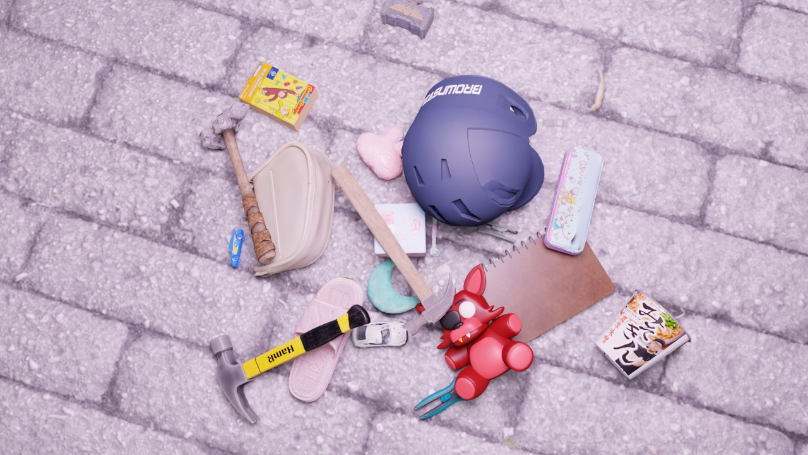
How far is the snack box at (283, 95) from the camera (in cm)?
116.1
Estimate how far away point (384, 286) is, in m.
1.076
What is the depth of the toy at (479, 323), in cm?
103.7
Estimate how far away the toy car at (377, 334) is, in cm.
108.0
